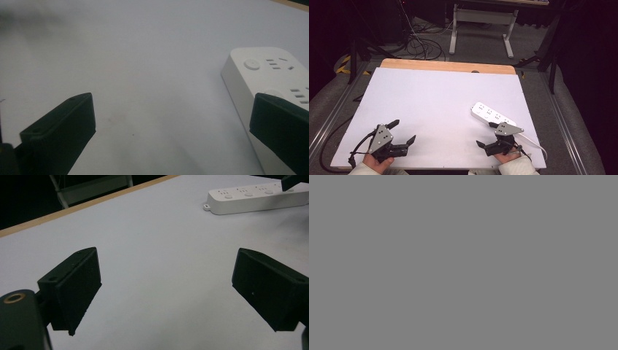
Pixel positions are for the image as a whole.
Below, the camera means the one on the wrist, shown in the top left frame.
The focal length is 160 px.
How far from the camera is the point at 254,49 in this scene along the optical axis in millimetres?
177

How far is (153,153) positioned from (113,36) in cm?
19.3

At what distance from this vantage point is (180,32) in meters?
0.261

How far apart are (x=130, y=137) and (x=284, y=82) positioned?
0.482ft

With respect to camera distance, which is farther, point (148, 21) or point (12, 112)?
point (148, 21)

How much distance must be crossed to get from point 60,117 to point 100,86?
0.120 metres

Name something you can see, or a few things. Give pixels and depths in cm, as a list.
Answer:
- power strip (269, 76): 14.6 cm

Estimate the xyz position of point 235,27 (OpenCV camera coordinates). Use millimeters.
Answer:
(142, -104, 274)

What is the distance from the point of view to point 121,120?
15.2cm

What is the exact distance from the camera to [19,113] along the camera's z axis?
156mm

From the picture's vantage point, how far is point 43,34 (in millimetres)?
256

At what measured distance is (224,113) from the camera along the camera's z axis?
15.7 cm

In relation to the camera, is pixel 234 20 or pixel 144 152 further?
pixel 234 20

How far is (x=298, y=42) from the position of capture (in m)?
0.244

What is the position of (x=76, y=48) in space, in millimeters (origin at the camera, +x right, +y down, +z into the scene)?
(-112, -56, 229)

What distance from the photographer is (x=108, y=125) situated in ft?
0.485

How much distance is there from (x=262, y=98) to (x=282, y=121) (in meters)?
0.014

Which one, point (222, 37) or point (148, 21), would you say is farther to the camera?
point (148, 21)
